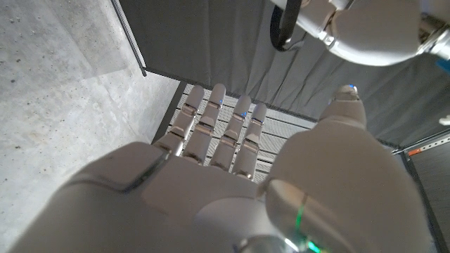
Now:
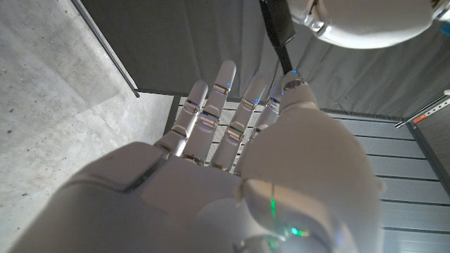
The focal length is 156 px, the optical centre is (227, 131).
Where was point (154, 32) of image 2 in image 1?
[172, 13]
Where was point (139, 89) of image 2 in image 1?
[147, 68]
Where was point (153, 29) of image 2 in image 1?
[172, 9]
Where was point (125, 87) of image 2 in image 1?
[134, 63]
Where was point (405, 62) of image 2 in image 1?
[411, 91]
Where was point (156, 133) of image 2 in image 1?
[156, 116]
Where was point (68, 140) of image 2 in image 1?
[69, 103]
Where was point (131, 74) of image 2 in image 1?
[142, 52]
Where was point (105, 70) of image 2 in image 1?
[117, 42]
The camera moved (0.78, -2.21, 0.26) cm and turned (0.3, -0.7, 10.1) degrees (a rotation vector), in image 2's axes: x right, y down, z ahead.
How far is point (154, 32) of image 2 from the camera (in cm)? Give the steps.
Same point in image 1: (172, 13)
Lens distortion: small, but non-square pixels can throw off triangulation
Depth by eye ≈ 63.0 cm
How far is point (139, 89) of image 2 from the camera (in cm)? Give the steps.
Same point in image 1: (147, 68)
Lens distortion: small
With the camera's turn undone = (147, 68) rotated by (-0.3, 0.7, -10.1) degrees = (140, 84)
Disparity in y = 84 - 89 = -5 px, too small to triangulate
Depth by eye ≈ 90.1 cm
